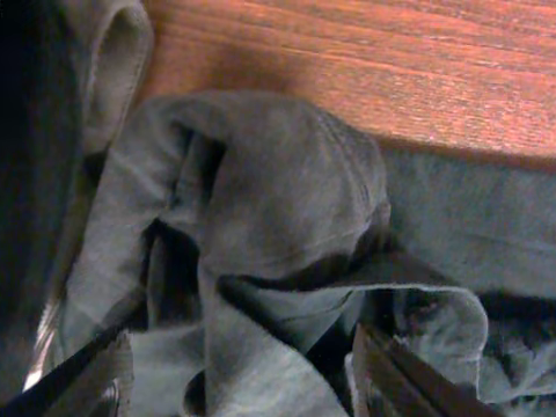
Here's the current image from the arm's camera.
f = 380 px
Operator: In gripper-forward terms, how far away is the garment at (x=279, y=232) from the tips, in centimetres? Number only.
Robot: 3
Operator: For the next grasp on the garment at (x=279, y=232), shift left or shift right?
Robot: right
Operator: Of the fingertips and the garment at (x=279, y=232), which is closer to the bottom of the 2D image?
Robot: the fingertips
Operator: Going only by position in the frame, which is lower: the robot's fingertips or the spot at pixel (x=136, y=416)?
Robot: the spot at pixel (x=136, y=416)
